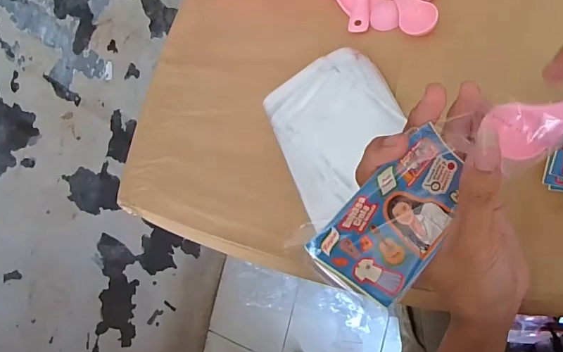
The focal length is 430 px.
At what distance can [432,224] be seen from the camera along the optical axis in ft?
0.744

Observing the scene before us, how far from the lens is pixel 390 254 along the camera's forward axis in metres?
0.229

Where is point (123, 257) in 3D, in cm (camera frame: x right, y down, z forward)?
(-45.5, 24.0, 115.7)

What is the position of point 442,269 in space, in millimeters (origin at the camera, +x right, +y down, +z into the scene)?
(85, 54, 222)

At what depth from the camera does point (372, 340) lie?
116.1 cm

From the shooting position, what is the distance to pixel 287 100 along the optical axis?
0.397m

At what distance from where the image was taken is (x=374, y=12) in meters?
0.393

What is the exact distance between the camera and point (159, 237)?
126.3 cm

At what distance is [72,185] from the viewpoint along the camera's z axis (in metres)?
1.006

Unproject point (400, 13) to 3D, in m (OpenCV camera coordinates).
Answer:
(0.106, -0.148, 0.363)

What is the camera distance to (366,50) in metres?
0.388

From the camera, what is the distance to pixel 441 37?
347 mm

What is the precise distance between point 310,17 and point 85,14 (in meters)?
0.739
